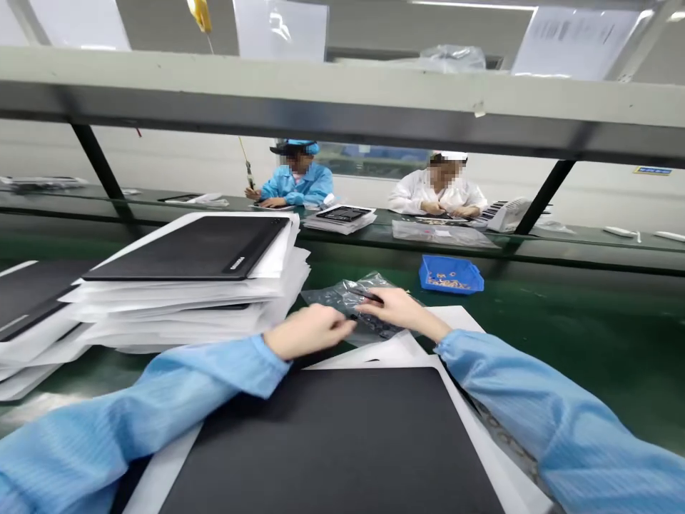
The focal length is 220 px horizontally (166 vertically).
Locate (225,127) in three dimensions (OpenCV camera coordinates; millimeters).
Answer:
(-426, -626, 832)

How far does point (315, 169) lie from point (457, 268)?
1243 mm

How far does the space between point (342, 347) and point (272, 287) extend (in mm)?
149

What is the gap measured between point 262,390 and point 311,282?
1.161ft

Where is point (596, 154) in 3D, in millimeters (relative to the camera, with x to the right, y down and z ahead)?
(936, -504, 752)

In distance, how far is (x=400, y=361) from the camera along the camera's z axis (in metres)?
0.274

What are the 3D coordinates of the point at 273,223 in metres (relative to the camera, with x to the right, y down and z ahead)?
(-0.121, -0.080, 0.400)

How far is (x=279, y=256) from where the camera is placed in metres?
0.295

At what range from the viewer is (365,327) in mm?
373

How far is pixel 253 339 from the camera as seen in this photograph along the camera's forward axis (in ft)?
0.747

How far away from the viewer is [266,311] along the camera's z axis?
30.7cm

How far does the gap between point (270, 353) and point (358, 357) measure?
123mm

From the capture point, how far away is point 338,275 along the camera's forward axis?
562mm

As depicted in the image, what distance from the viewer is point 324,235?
0.908 m

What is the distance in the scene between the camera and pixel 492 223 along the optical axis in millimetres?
1023

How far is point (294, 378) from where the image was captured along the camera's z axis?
0.831ft
